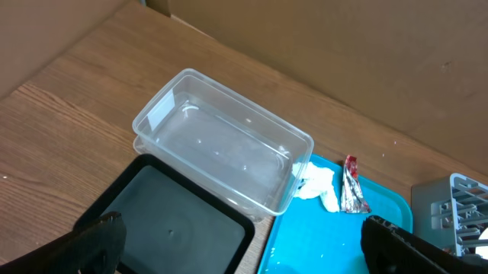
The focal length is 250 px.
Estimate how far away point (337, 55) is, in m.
0.61
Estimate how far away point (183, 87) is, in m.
0.54
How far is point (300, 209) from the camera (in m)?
0.54
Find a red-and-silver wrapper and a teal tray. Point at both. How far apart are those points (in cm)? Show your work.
Red-and-silver wrapper: at (354, 205), depth ≈ 55.6 cm
Teal tray: at (314, 240), depth ≈ 51.3 cm
Difference across the image ≈ 12.1 cm
Depth difference = 55.6 - 51.3 = 4.3 cm
Total distance = √(difference across the image² + depth difference²) = √(12.1² + 4.3²) = 12.8 cm
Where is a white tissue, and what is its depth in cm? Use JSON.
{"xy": [317, 176], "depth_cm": 55.7}
